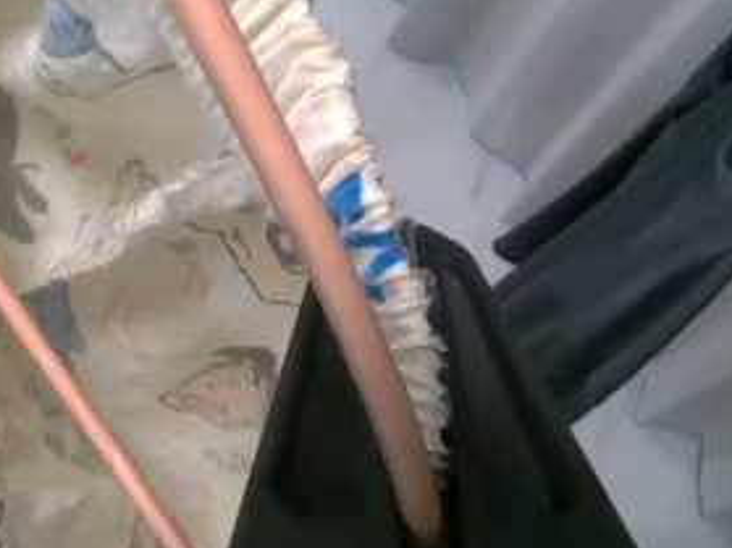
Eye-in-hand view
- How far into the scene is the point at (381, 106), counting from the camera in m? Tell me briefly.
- Looks like 1.59 meters.
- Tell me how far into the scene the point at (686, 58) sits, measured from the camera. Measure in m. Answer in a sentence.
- I'd say 1.21 meters.
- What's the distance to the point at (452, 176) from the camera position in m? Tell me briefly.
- Roughly 1.57 meters from the viewpoint.
